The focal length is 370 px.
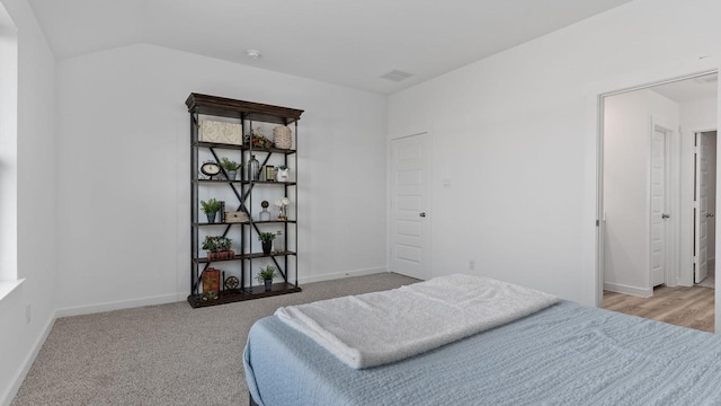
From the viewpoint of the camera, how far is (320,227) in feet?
16.4

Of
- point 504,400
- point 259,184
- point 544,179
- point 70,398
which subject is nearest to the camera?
point 504,400

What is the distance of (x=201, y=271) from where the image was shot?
4.14 m

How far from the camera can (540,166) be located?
373cm

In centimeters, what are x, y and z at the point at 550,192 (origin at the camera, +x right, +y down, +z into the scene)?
(185, -10, 364)

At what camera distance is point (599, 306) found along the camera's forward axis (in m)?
3.39

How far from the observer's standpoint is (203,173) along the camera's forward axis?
397 cm

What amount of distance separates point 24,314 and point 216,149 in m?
2.32

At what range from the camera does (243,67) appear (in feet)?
14.5

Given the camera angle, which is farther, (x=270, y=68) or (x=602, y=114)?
(x=270, y=68)

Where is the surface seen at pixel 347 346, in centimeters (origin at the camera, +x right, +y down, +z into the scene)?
(-4, 49, 126)

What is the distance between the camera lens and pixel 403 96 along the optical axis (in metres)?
5.36

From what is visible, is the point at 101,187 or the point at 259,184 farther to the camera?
the point at 259,184

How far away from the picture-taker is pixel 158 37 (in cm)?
369

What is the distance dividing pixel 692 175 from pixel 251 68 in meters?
5.67

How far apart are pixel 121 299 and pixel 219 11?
114 inches

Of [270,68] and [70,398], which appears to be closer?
[70,398]

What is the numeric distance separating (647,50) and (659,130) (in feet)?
7.15

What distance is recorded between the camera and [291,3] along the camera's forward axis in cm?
304

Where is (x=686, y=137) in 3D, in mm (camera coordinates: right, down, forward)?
(4155, -840, 4746)

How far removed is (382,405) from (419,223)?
13.7 ft

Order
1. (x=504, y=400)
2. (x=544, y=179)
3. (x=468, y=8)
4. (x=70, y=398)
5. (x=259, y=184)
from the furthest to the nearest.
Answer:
(x=259, y=184), (x=544, y=179), (x=468, y=8), (x=70, y=398), (x=504, y=400)

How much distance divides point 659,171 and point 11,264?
20.6 ft
